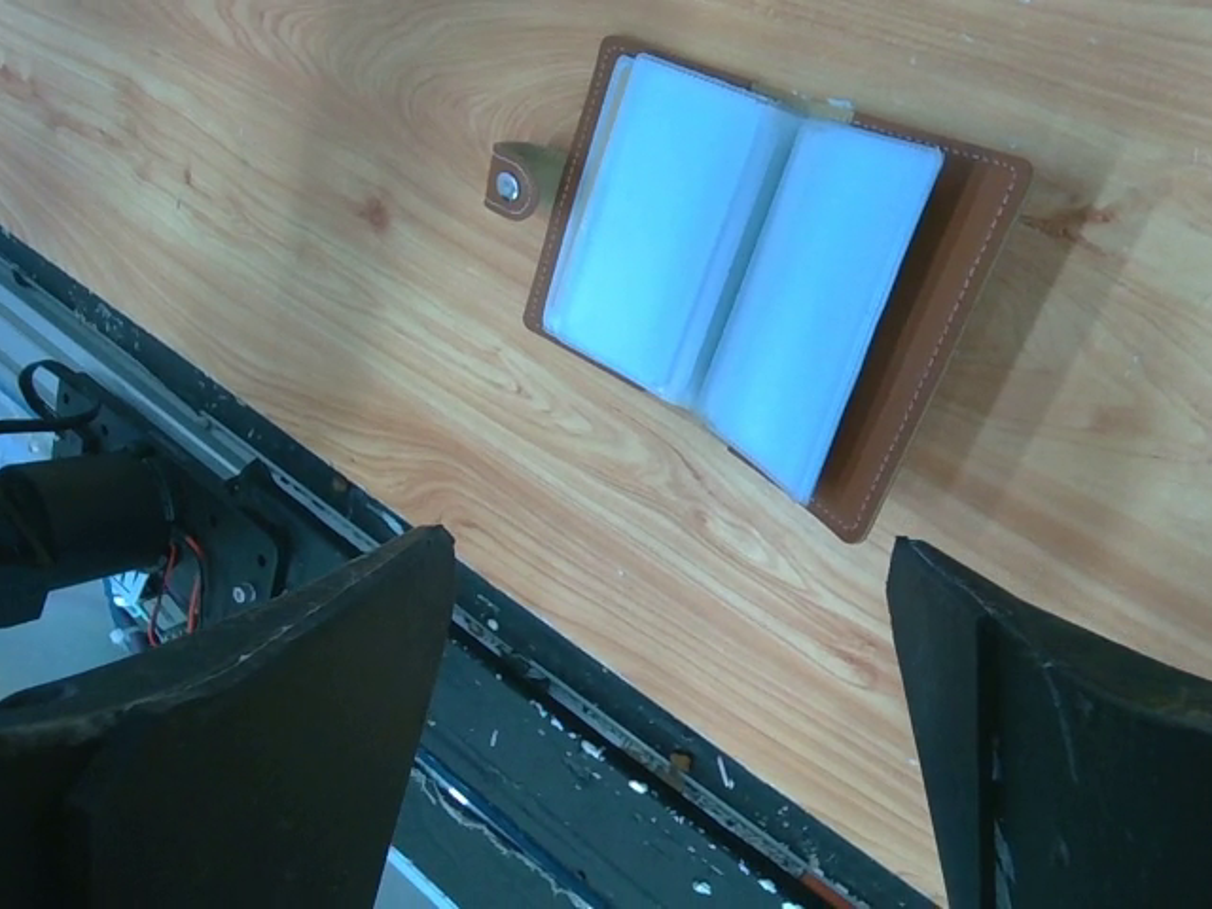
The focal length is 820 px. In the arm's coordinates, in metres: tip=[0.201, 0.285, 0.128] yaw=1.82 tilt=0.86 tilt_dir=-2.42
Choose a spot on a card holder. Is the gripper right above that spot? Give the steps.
Card holder: pixel (966, 216)
Spot straight below the gripper: (814, 483)
Offset right in the image ≈ 0.036 m
Offset up in the image ≈ 0.067 m
Image right, in the arm's axes = (cos(yaw), sin(yaw)) = (cos(1.82), sin(1.82)) = (-0.247, 0.969)
Image up, in the arm's axes = (-sin(yaw), cos(yaw)) = (-0.969, -0.247)
Move = offset right × image right + offset up × image up = 0.036 × (-0.247, 0.969) + 0.067 × (-0.969, -0.247) = (-0.074, 0.018) m
Goal = tip + move = (0.201, 0.285) + (-0.074, 0.018) = (0.127, 0.303) m
Length of the move = √((-0.074)² + 0.018²) = 0.076 m
Lined up (within 0.02 m)? 0.076 ≥ 0.02, so no
